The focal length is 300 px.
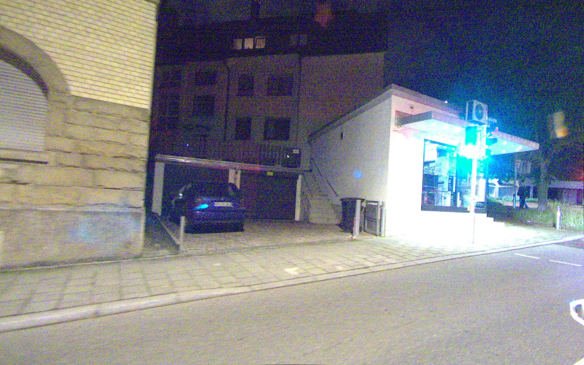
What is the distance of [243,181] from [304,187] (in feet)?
10.4

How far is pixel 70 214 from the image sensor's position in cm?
493

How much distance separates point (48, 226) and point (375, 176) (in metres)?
7.98

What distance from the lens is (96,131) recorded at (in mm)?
5128

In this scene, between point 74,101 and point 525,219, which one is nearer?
point 74,101

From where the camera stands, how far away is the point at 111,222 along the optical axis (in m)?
5.24

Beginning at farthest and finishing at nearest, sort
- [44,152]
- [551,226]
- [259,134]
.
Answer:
[259,134]
[551,226]
[44,152]

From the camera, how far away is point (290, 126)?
1813 centimetres

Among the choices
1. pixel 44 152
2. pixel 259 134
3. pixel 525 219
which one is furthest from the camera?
pixel 259 134

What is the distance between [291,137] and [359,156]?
26.7ft

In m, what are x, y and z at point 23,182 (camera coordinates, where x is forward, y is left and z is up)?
(4.67, 4.22, 0.04)

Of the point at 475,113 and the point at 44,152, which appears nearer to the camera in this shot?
the point at 44,152

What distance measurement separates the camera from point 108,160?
5211mm

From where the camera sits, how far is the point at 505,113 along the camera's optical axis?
14.4 metres

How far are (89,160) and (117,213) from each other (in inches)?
37.8

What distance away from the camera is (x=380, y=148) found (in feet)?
30.1

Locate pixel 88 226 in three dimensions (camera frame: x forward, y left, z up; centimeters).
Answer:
(502, 346, -68)

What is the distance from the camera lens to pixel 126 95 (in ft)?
17.7

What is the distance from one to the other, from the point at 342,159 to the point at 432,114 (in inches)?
176

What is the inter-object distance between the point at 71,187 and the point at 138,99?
1830 mm

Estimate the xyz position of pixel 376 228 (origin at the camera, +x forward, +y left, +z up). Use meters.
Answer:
(9.10, -2.51, -1.29)

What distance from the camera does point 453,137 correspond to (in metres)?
10.4

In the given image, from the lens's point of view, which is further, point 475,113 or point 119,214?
point 475,113
